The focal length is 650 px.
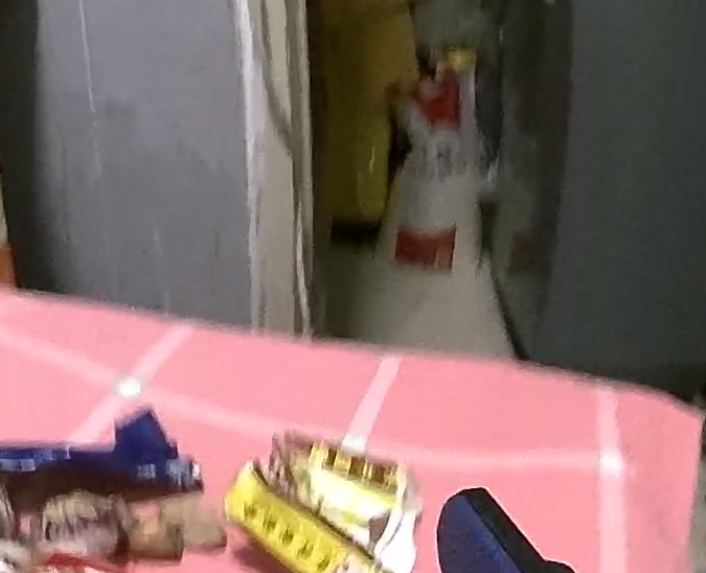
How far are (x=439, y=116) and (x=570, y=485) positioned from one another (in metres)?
1.309

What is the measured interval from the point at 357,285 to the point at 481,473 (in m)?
1.256

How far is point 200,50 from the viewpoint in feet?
1.855

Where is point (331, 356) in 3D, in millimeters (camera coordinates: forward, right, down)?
(316, -10, 34)

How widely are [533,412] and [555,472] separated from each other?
41 millimetres

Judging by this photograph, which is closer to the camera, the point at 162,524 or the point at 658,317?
the point at 162,524

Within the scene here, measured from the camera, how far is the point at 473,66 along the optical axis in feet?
4.728

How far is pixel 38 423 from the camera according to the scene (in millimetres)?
249

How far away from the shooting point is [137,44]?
56.5cm

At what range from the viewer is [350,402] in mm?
284

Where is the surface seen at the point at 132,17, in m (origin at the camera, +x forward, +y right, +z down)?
(0.553, -0.198, -0.262)

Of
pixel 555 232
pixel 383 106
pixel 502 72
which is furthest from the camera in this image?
pixel 383 106

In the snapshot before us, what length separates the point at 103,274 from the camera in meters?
0.676

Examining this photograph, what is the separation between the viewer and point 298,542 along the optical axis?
0.599 feet

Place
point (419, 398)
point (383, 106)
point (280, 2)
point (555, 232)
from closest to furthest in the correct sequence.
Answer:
point (419, 398)
point (280, 2)
point (555, 232)
point (383, 106)

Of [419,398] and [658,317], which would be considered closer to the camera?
[419,398]

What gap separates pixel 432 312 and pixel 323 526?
122.6cm

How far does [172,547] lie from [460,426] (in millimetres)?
130

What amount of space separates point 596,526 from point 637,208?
0.838m

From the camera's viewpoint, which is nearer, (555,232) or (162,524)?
(162,524)

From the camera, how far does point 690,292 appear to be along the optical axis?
3.202 ft

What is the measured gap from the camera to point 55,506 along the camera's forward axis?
0.185 m

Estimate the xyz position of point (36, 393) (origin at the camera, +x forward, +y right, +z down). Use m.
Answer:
(0.263, -0.142, 0.049)
